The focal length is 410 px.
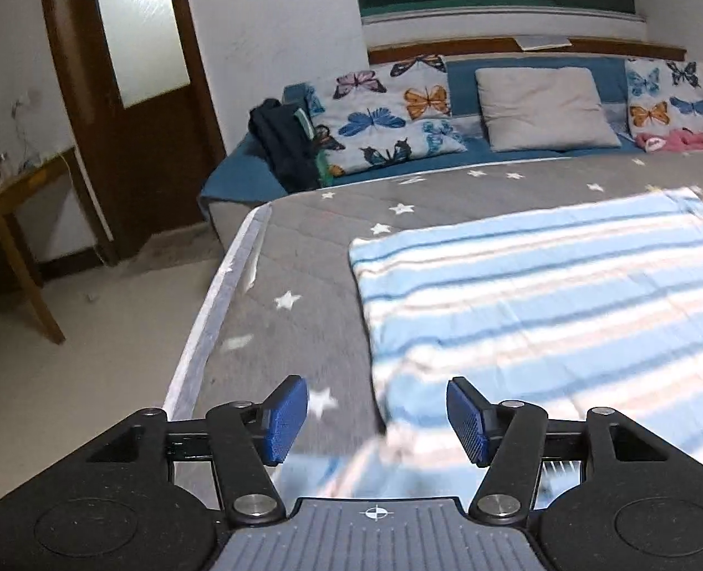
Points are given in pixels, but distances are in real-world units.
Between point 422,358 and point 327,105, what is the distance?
1578 mm

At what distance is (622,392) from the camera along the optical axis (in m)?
0.193

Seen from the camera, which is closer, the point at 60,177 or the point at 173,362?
the point at 173,362

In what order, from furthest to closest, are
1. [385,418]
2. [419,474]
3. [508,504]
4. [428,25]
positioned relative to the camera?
[428,25], [385,418], [419,474], [508,504]

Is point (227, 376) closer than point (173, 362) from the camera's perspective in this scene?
Yes

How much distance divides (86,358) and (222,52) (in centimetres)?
152.2

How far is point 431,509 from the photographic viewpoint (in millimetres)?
61

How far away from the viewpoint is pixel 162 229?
2.429m

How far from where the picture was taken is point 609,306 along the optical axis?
0.817 ft

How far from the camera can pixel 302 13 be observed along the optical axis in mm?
1620

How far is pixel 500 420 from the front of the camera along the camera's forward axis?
0.093 m

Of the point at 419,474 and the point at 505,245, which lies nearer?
the point at 419,474

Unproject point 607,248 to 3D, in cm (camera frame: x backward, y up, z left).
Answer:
(-31.2, 3.3, -22.1)

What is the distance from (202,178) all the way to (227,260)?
2.060m

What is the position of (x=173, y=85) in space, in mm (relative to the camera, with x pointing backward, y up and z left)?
(-2014, 1129, 1025)

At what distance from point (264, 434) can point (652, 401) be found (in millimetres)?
210

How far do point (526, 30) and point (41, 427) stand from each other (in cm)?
321.5

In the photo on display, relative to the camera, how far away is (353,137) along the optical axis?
5.138 ft

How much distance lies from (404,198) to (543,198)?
6.40 inches

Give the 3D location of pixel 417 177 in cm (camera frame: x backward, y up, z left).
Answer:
(-53.7, 14.4, -8.6)

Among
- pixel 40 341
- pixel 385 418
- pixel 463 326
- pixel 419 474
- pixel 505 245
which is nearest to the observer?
pixel 419 474

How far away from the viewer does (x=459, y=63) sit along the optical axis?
5.318 ft

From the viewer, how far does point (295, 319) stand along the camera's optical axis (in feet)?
1.062
